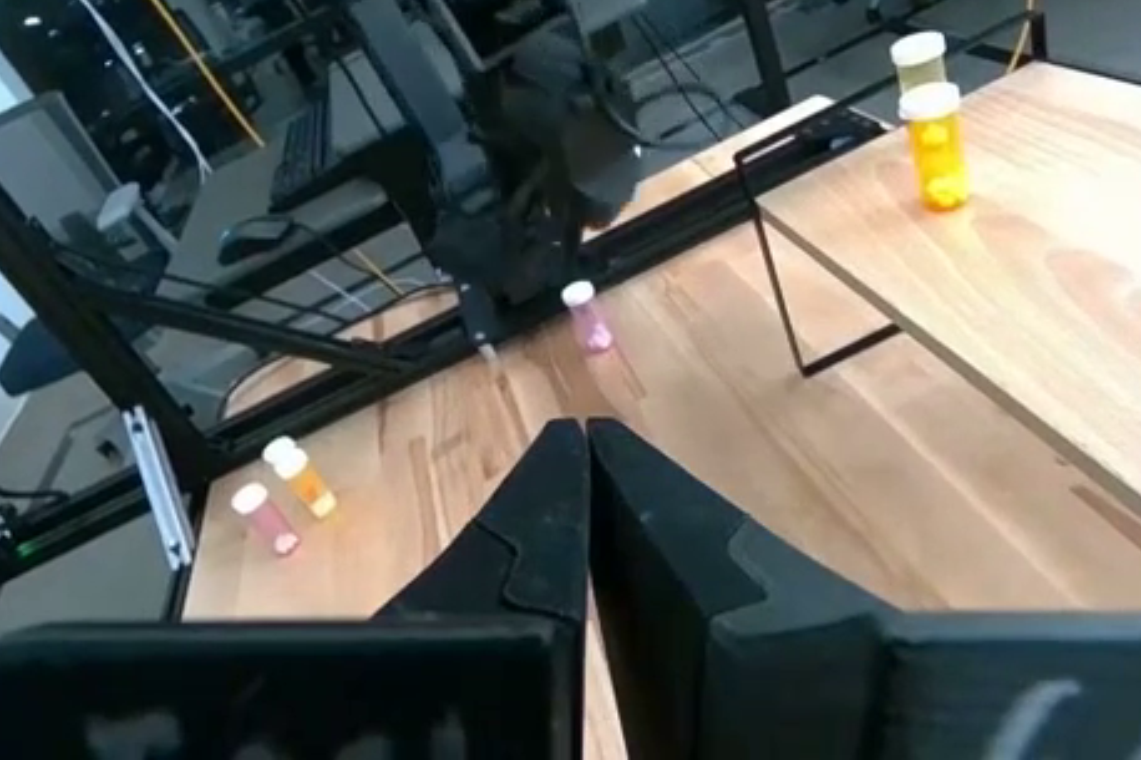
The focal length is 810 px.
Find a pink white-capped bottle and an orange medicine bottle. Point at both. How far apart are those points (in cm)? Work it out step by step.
Pink white-capped bottle: pixel (591, 332), depth ≈ 71.1 cm
Orange medicine bottle: pixel (287, 459), depth ≈ 66.0 cm
Gap across the image ≈ 27.3 cm
Depth gap = 71.1 - 66.0 = 5.1 cm
Total distance = √(gap across the image² + depth gap²) = √(27.3² + 5.1²) = 27.8 cm
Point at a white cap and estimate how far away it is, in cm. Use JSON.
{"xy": [930, 100], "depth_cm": 40.4}
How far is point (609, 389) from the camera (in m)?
0.660
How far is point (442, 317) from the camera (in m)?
0.833
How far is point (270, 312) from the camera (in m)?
1.094
